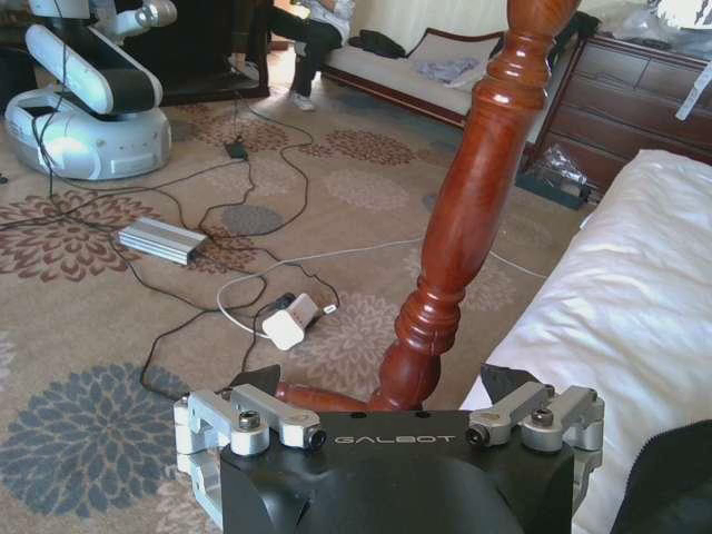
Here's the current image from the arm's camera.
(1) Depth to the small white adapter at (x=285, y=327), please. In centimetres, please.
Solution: The camera is 121.0 cm from the small white adapter at (x=285, y=327).
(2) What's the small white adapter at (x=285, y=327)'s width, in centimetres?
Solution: Around 9.9 cm across.
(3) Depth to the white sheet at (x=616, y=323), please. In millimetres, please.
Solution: Estimated at 537 mm.
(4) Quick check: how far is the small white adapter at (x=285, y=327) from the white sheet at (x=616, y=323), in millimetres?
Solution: About 854 mm.
